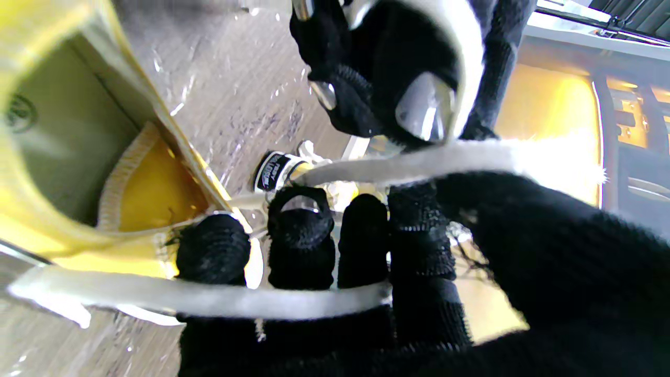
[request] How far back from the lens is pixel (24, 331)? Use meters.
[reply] 0.123 meters.
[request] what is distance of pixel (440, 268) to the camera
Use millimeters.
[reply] 98 millimeters.
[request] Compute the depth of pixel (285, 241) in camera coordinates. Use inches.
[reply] 3.6 inches.
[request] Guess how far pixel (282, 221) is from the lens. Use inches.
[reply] 3.7 inches.
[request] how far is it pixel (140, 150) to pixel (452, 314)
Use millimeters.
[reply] 130 millimeters.
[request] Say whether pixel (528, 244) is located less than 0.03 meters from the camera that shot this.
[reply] No.
